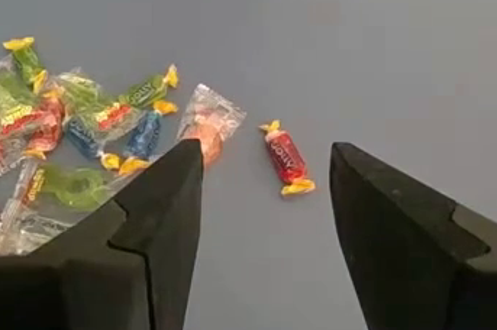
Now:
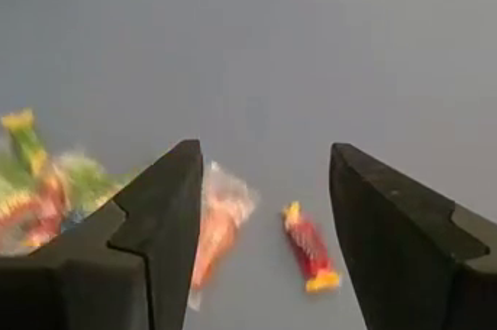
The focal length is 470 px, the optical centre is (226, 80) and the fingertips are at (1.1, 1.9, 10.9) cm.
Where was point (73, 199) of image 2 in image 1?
[72, 112]
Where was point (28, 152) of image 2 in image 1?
[29, 71]
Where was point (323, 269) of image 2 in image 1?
[299, 178]
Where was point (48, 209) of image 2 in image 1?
[49, 120]
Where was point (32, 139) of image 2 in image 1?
[33, 60]
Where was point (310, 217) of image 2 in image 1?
[289, 133]
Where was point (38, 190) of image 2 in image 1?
[39, 104]
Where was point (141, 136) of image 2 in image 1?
[134, 60]
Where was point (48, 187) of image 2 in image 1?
[49, 101]
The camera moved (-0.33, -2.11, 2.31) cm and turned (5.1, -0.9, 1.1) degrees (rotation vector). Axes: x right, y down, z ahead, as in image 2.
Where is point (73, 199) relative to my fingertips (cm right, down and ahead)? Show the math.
Match in image 1: (72, 112)
Lens distortion: small
Without the rotation = (72, 112) rotated by (-5.1, 0.9, -1.1) degrees = (80, 157)
Shift in y = 157 − 199 = -42 px
Pixels from centre = 157 − 80 = 77 px
Depth = (focal length × move down − pixels from centre × move ahead) ÷ shift = (470 × (-2.11) − 77 × 2.31) ÷ (-42) = (-991.7 − 177.87) ÷ (-42) = -1169.57 ÷ (-42) = 27.8 cm
Right of the camera = (x − centre x) × depth ÷ focal length = (73 − 226) × 27.8 ÷ 470 = -9.0 cm
Down from the camera = (y − centre y) × depth ÷ focal length = (199 − 80) × 27.8 ÷ 470 = 7.0 cm
From the fingertips = (right, down, depth) − fingertips = (-9.0, 7.0, 27.8) − (1.1, 1.9, 10.9) = (-10.1, 5.1, 16.9) cm
Between the fingers? no
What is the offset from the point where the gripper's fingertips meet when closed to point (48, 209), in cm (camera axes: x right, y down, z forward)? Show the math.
Match in image 1: (49, 120)
Lens distortion: small
Without the rotation = (49, 120) rotated by (-5.1, 0.9, -1.1) degrees = (57, 166)
Shift in y = 166 − 209 = -43 px
Pixels from centre = 166 − 80 = 86 px
Depth = (focal length × move down − pixels from centre × move ahead) ÷ shift = (470 × (-2.11) − 86 × 2.31) ÷ (-43) = (-991.7 − 198.66) ÷ (-43) = -1190.36 ÷ (-43) = 27.7 cm
Right of the camera = (x − centre x) × depth ÷ focal length = (48 − 226) × 27.7 ÷ 470 = -10.5 cm
Down from the camera = (y − centre y) × depth ÷ focal length = (209 − 80) × 27.7 ÷ 470 = 7.6 cm
From the fingertips = (right, down, depth) − fingertips = (-10.5, 7.6, 27.7) − (1.1, 1.9, 10.9) = (-11.6, 5.7, 16.8) cm
Between the fingers? no
